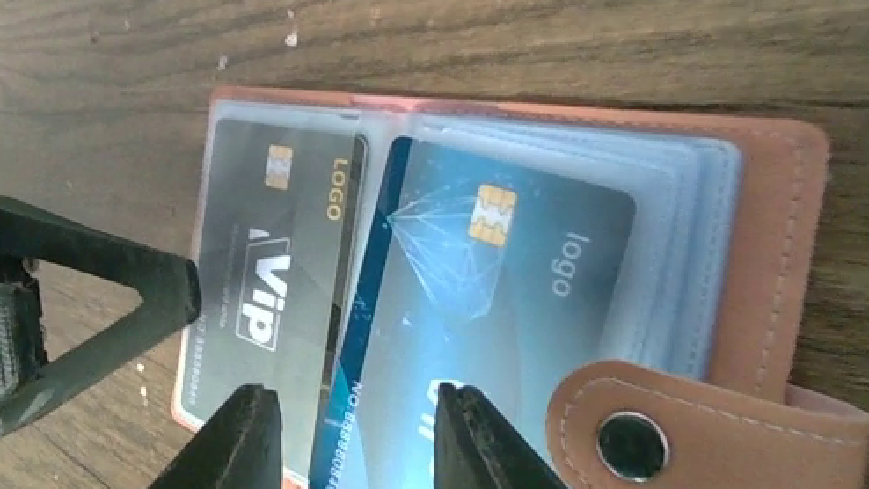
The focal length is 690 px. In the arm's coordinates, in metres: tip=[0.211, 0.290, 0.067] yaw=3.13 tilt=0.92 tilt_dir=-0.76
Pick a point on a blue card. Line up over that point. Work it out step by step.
Blue card: at (528, 270)
Where the gripper would land: (524, 392)
Offset right in the picture ≈ 0.002 m
Offset up in the picture ≈ 0.022 m
Picture right, in the arm's axes = (cos(yaw), sin(yaw)) = (cos(3.13), sin(3.13)) = (-1.000, 0.012)
Picture up, in the arm's axes = (-sin(yaw), cos(yaw)) = (-0.012, -1.000)
Move = offset right × picture right + offset up × picture up = 0.002 × (-1.000, 0.012) + 0.022 × (-0.012, -1.000) = (-0.002, -0.022) m
New position = tip + move = (0.211, 0.290) + (-0.002, -0.022) = (0.209, 0.268) m
Length of the move = √((-0.002)² + (-0.022)²) = 0.022 m
Lined up to begin with (within 0.02 m)? 0.022 ≥ 0.02, so no
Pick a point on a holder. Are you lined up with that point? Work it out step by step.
Holder: at (773, 234)
Where the gripper would land: (524, 392)
Offset right in the picture ≈ 0.040 m
Offset up in the picture ≈ 0.027 m
Picture right, in the arm's axes = (cos(yaw), sin(yaw)) = (cos(3.13), sin(3.13)) = (-1.000, 0.012)
Picture up, in the arm's axes = (-sin(yaw), cos(yaw)) = (-0.012, -1.000)
Move = offset right × picture right + offset up × picture up = 0.040 × (-1.000, 0.012) + 0.027 × (-0.012, -1.000) = (-0.040, -0.027) m
New position = tip + move = (0.211, 0.290) + (-0.040, -0.027) = (0.171, 0.263) m
Length of the move = √((-0.040)² + (-0.027)²) = 0.048 m
Lined up (within 0.02 m)? 0.048 ≥ 0.02, so no
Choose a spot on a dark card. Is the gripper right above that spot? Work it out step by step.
Dark card: at (271, 262)
Where the gripper would land: (524, 392)
Offset right in the picture ≈ -0.073 m
Offset up in the picture ≈ 0.024 m
Picture right, in the arm's axes = (cos(yaw), sin(yaw)) = (cos(3.13), sin(3.13)) = (-1.000, 0.012)
Picture up, in the arm's axes = (-sin(yaw), cos(yaw)) = (-0.012, -1.000)
Move = offset right × picture right + offset up × picture up = -0.073 × (-1.000, 0.012) + 0.024 × (-0.012, -1.000) = (0.073, -0.025) m
New position = tip + move = (0.211, 0.290) + (0.073, -0.025) = (0.284, 0.265) m
Length of the move = √(0.073² + (-0.025)²) = 0.077 m
Lined up (within 0.02 m)? 0.077 ≥ 0.02, so no
